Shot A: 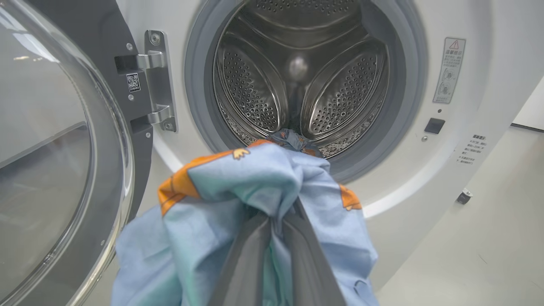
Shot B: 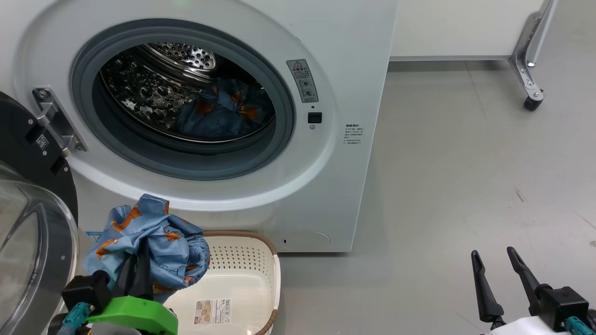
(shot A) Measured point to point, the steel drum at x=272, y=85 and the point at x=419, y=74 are 0.429 metres apart.
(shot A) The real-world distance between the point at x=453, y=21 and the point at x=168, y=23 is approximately 0.345 metres.
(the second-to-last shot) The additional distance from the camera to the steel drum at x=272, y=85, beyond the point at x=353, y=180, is 0.270 metres.
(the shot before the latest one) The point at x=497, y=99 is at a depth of 0.256 metres.
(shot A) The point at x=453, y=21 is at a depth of 0.222 metres.
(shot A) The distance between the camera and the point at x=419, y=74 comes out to 0.261 metres.
